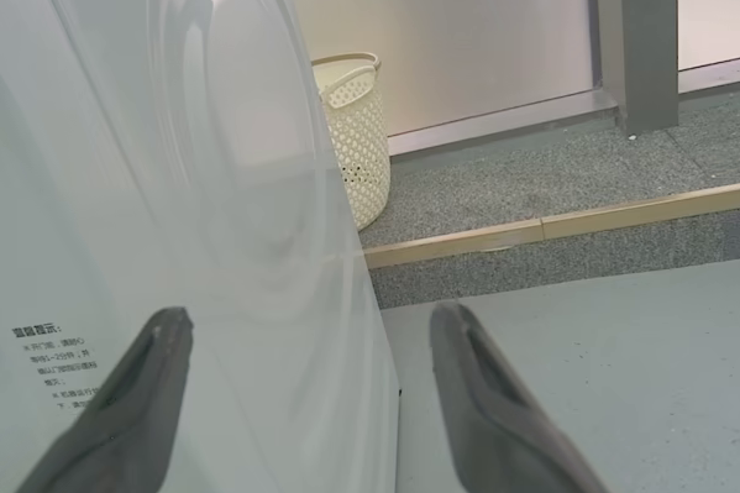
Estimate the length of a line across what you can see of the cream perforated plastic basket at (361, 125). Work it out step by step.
Physical size ≈ 25.2 cm
Edge pixels: (343, 55), (382, 208)
Size in the image = √((382 − 343)² + (208 − 55)²) = 158 px
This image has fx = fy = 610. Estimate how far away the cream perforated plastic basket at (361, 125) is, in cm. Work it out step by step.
Depth = focal length × physical size / size in the image = 610 × 25.2 / 158 = 97.3 cm
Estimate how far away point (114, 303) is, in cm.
24.4
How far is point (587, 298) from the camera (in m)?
0.880
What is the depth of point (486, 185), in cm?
100.7
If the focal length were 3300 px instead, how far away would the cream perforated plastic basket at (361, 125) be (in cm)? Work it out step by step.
Depth = focal length × physical size / size in the image = 3300 × 25.2 / 158 = 526.3 cm
